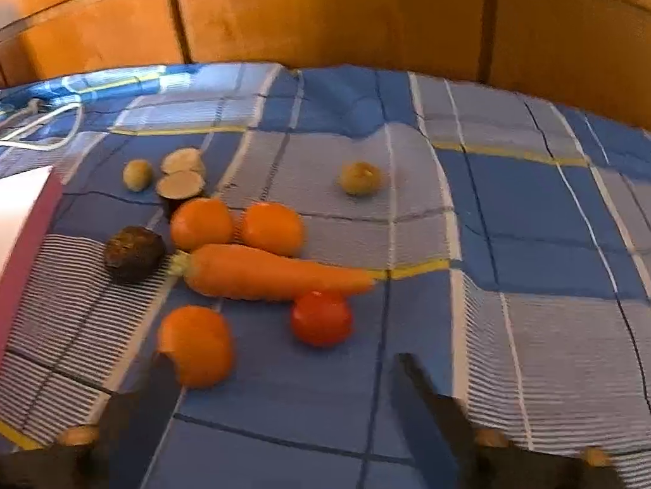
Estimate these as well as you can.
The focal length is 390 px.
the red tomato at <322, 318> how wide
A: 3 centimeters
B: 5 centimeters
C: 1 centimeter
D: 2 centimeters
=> A: 3 centimeters
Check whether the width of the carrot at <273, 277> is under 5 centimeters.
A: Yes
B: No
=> A: Yes
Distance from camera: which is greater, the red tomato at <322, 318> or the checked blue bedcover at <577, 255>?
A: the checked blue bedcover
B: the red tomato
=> A: the checked blue bedcover
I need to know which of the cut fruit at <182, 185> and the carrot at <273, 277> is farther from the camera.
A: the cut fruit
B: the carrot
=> A: the cut fruit
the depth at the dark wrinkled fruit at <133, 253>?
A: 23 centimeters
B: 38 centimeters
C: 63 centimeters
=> A: 23 centimeters
